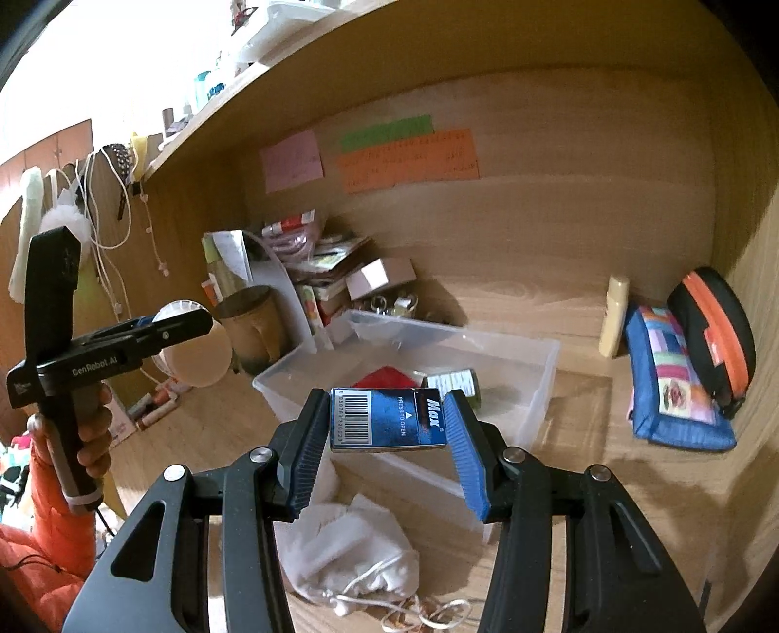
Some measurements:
- Tell me the width of the small labelled box near (385, 273) in the real world. Give it in millimetres. Roughly is fine. Format: JSON
- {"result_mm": 41}
- Quick one: depth of the small labelled box near (385, 273), in millimetres? Roughly is fine. Format: JSON
- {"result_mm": 382}
- How long is the small labelled box near (385, 273), in millimetres? Roughly is fine. Format: JSON
- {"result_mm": 97}
